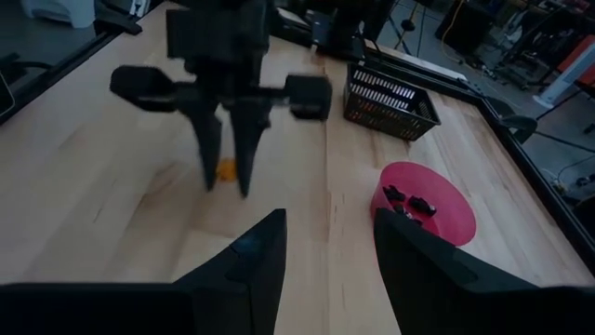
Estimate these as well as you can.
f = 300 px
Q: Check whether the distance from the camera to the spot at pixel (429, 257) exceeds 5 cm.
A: Yes
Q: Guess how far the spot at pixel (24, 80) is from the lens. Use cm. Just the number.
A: 33.2
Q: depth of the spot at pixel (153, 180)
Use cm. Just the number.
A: 30.1
